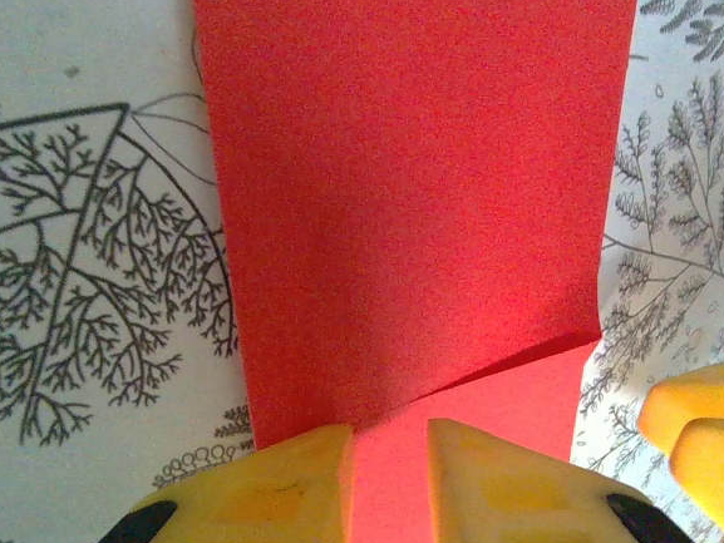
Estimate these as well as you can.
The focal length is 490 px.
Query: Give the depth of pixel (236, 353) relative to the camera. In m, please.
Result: Approximately 0.082 metres.
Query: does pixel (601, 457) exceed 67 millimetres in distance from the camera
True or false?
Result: True.
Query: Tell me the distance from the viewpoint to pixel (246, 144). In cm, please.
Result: Approximately 7.2 centimetres.
